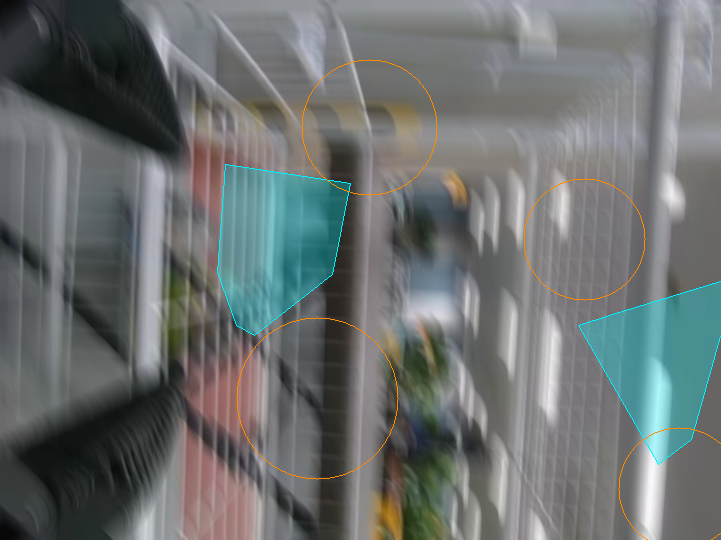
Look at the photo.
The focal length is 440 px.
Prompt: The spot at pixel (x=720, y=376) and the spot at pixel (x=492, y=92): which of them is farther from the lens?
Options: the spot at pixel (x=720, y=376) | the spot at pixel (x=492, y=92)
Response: the spot at pixel (x=720, y=376)

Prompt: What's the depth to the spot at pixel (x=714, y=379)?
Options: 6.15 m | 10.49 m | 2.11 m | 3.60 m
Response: 2.11 m

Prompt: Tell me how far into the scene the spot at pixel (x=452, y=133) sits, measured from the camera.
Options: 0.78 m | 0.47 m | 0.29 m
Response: 0.47 m

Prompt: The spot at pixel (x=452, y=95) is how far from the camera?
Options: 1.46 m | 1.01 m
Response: 1.46 m

